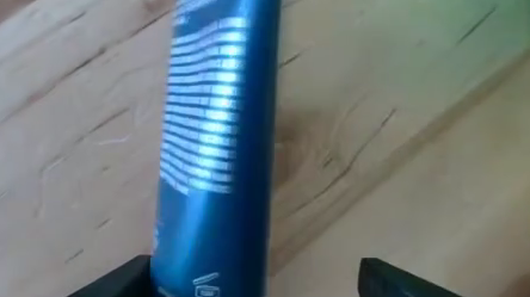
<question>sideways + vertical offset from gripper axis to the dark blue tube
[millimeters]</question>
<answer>11 left; 34 up</answer>
